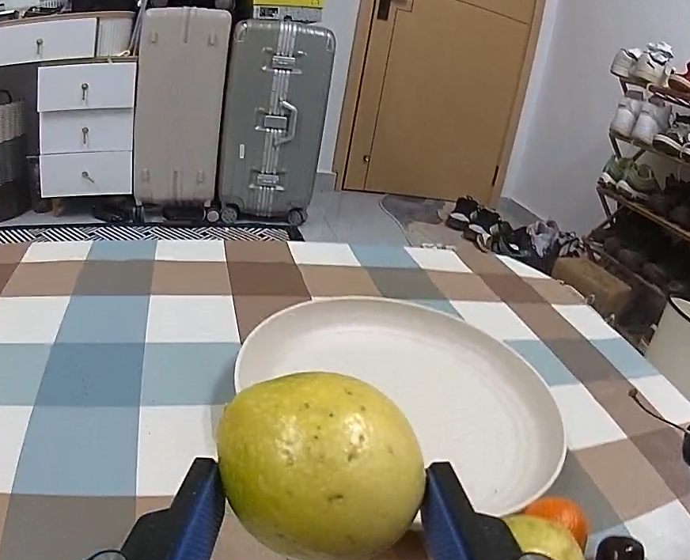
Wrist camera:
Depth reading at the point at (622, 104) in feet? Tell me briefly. Looks like 5.9 ft.
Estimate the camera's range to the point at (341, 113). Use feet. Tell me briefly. 9.1 ft from the camera.
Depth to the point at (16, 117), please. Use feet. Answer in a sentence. It's about 5.3 ft away.
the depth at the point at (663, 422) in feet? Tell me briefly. Around 1.3 ft.
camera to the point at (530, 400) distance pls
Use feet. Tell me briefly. About 1.1 ft.
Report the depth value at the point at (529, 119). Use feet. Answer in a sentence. The camera is 10.4 ft from the point at (529, 119).
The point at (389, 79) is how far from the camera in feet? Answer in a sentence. I'd estimate 9.0 ft.
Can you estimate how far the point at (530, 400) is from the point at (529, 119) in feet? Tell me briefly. About 10.8 ft apart.
